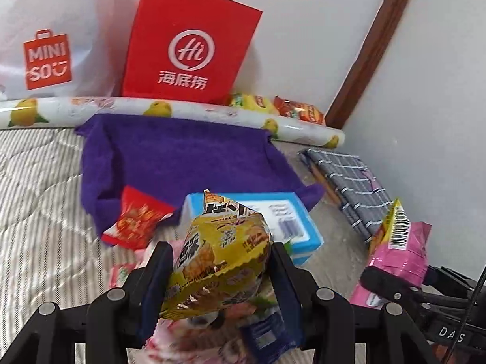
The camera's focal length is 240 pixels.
In a list sorted by increasing x-coordinate, would an object exactly at the image centre come after or before the purple towel located at [169, 159]?
after
Hooking the purple towel located at [169, 159] and towing it leftward across the picture would take it which way, away from the centre or toward the centre?
away from the centre
